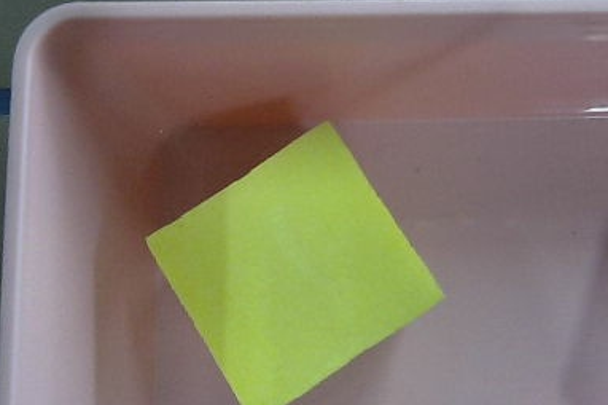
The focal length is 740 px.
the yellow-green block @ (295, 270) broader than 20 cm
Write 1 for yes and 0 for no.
0
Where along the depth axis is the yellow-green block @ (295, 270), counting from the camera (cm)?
The distance between the lens and the yellow-green block @ (295, 270) is 21.0 cm.
